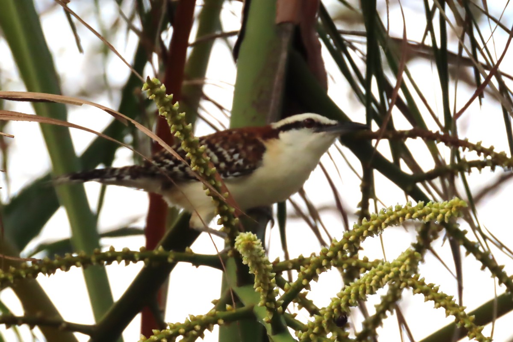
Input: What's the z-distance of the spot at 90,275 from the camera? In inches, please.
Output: Looks like 14.8 in.
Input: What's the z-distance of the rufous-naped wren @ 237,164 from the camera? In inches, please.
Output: Looks like 20.4 in.
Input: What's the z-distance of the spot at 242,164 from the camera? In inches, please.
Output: Looks like 20.5 in.
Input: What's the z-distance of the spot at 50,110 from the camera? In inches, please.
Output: Looks like 15.0 in.
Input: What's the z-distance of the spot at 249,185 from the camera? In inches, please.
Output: Looks like 20.0 in.
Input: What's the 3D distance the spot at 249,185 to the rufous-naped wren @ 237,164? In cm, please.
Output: Just about 1.6 cm.
